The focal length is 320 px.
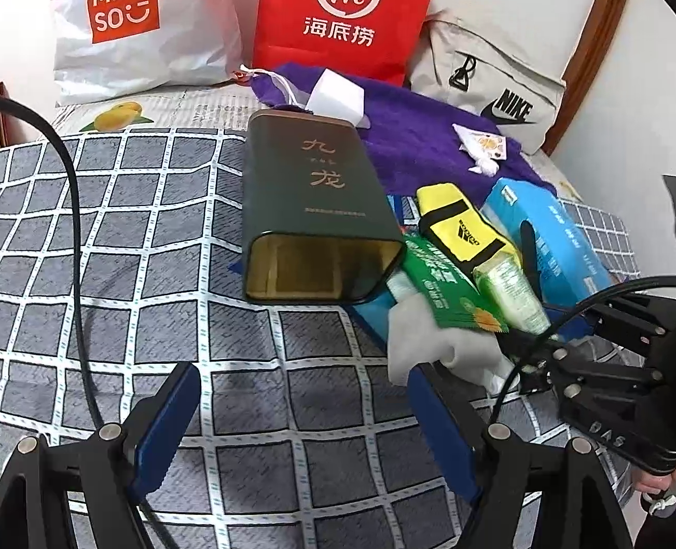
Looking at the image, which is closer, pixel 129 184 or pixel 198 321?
pixel 198 321

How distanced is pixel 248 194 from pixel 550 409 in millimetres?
255

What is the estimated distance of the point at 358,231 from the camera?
149 mm

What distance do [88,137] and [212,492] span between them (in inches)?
11.21

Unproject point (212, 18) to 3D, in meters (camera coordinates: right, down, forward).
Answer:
(-0.134, -0.300, 0.259)

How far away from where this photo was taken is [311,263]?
0.16 metres

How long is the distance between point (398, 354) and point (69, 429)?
0.17 m

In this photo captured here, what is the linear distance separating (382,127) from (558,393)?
33.0cm

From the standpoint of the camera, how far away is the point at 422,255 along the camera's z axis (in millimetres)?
179

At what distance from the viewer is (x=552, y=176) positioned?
49.9cm

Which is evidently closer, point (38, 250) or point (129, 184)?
point (38, 250)

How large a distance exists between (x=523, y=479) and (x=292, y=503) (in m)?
0.10

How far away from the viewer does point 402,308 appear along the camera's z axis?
0.518 ft

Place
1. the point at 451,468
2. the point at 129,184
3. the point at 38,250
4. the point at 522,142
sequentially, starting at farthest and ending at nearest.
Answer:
the point at 522,142 → the point at 129,184 → the point at 38,250 → the point at 451,468

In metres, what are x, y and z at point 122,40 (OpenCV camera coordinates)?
(-0.223, -0.259, 0.214)

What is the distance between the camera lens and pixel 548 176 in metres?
0.48

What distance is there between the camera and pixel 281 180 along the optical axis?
0.505 ft

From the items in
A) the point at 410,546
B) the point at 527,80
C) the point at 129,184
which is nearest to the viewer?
the point at 410,546

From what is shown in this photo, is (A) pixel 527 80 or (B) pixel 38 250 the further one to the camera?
(A) pixel 527 80

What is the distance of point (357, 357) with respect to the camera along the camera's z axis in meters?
0.17

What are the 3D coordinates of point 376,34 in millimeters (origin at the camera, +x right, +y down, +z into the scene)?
(64, -332, 349)

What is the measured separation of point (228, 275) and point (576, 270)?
0.26m

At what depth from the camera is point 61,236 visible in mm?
159
